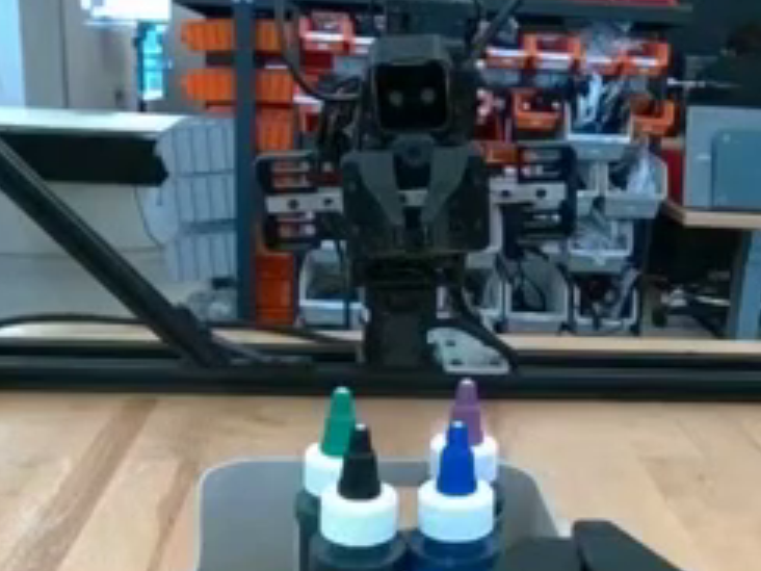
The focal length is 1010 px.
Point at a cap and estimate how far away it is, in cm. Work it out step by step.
Location: (360, 507)
Endpoints: (355, 543), (367, 431)
Span in pixels = sqrt((367 - 355)^2 + (543 - 431)^2) = 113 px
Physical span ≈ 3.9 cm
Depth = focal length * physical span / span in pixels = 1010 * 3.9 / 113 = 34.9 cm
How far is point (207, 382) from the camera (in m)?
0.734
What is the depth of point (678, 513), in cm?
58.1
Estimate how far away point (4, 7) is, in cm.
410.9
